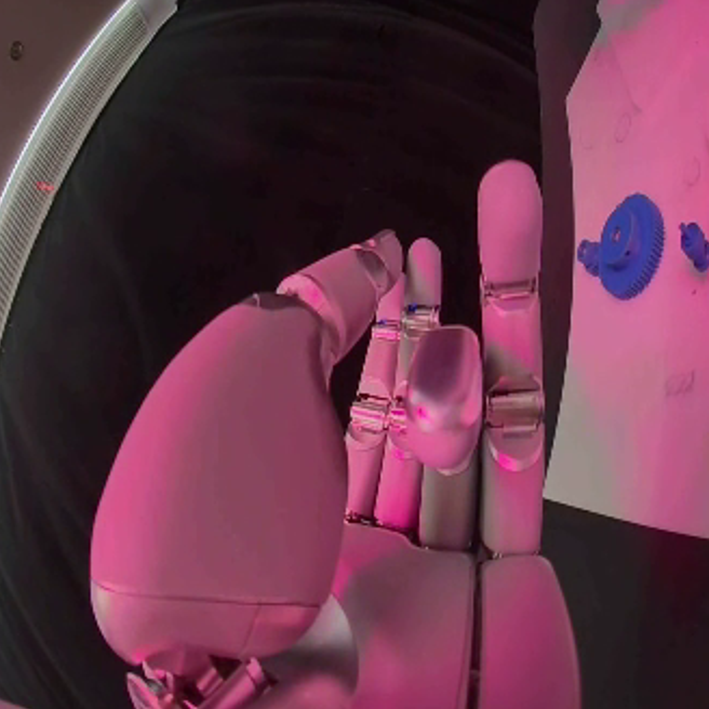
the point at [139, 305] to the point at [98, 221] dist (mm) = 383
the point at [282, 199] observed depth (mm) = 611
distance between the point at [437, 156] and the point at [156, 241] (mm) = 730
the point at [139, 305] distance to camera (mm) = 613
